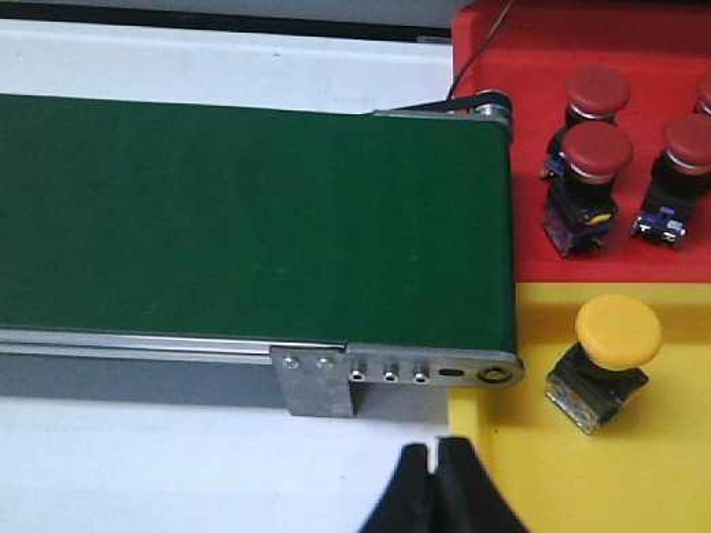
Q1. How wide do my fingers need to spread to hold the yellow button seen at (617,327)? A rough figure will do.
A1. 0.04 m

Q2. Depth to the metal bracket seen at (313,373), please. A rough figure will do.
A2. 0.31 m

